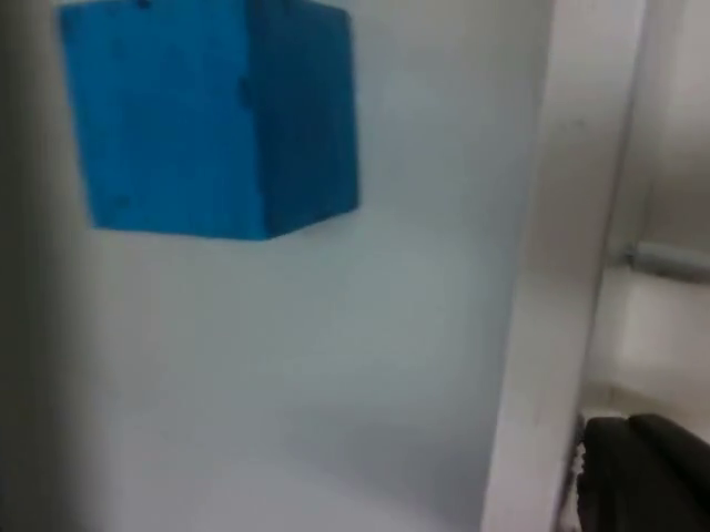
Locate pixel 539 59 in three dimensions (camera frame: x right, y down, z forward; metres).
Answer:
(0.043, -0.052, 0.163)

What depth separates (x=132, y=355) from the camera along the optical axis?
0.243 metres

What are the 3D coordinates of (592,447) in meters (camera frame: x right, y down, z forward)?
(0.038, 0.028, 0.112)

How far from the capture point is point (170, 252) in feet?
0.787

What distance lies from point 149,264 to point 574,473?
0.540 ft

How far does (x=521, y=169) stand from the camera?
170 millimetres

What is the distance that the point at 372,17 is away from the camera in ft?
0.607

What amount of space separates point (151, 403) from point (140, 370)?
1.5 cm

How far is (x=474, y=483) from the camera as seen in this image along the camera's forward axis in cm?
19.6

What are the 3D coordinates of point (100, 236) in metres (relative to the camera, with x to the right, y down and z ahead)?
(-0.085, -0.014, 0.224)

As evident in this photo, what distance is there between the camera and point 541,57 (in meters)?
0.162

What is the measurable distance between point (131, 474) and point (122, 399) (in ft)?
0.106

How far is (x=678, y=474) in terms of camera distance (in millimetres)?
97

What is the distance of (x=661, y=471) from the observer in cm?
9.6

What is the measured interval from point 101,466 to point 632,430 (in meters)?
0.201

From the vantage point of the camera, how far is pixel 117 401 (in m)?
0.246

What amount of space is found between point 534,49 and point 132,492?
8.28 inches
